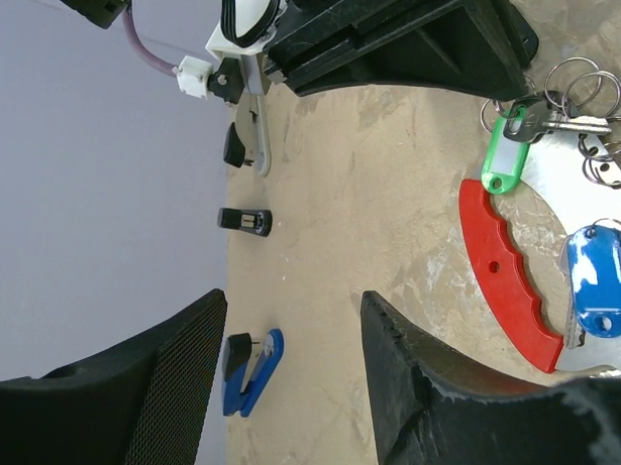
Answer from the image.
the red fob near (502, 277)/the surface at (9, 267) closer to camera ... the red fob near (502, 277)
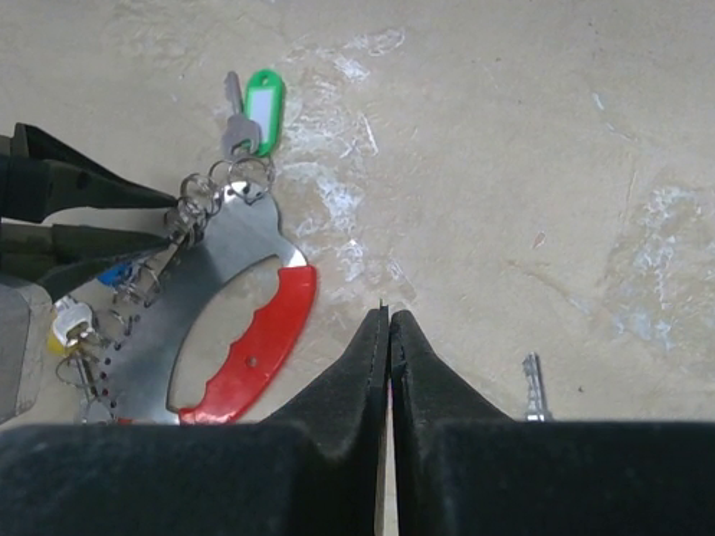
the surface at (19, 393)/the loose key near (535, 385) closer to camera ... the surface at (19, 393)
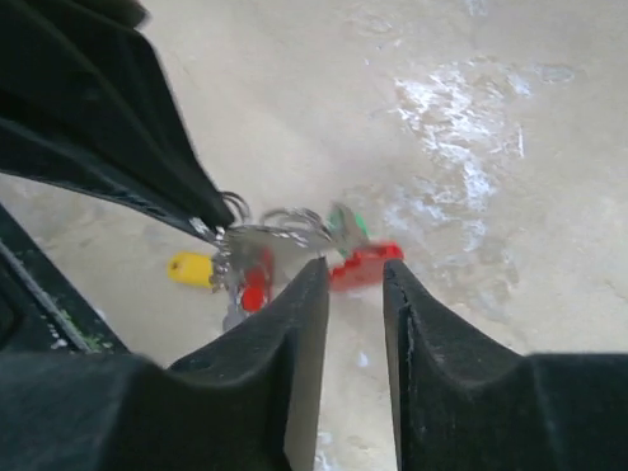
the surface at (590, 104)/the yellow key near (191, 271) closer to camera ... the surface at (590, 104)
